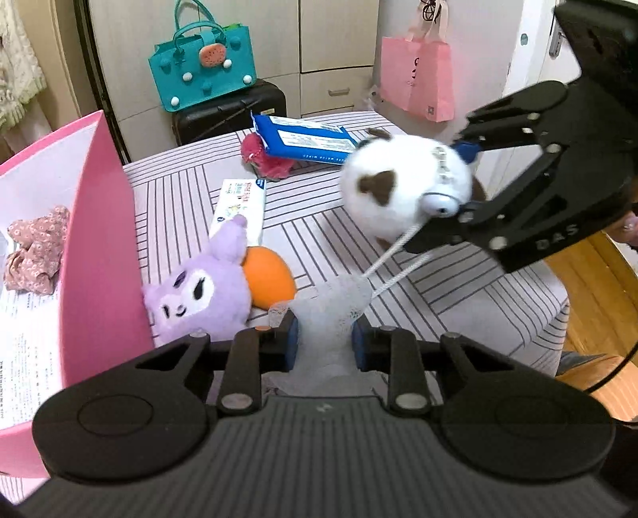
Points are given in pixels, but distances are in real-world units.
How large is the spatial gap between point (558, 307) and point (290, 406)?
0.893ft

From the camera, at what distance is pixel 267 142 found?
27.0 centimetres

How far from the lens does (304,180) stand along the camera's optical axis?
0.310 m

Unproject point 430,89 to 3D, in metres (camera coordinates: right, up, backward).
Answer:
(0.336, 0.486, -0.785)

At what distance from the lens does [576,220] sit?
87 millimetres

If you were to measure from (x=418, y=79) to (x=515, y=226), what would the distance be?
91.8cm

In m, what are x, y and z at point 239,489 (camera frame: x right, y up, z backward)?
(-0.013, -0.038, -0.033)

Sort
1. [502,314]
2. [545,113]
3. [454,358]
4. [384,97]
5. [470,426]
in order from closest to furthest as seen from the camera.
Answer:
[470,426] → [454,358] → [545,113] → [502,314] → [384,97]

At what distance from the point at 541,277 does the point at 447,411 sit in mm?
258

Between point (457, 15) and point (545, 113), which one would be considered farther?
point (457, 15)

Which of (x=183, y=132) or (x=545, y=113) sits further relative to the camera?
(x=183, y=132)

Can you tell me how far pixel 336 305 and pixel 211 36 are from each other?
0.833 meters

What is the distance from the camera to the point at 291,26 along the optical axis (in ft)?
2.759

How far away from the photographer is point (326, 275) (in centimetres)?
23.1

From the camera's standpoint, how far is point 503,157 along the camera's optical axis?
2.647ft

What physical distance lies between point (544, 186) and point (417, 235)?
0.254 ft

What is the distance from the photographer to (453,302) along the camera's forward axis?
214mm

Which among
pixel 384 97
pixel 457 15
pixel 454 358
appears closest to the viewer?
pixel 454 358

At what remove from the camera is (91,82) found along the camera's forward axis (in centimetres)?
50.1

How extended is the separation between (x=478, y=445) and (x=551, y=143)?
0.151 m

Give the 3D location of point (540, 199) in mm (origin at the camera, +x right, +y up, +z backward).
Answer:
(97, 21, -105)

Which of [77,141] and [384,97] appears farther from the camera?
[384,97]

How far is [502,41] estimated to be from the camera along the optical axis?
533mm
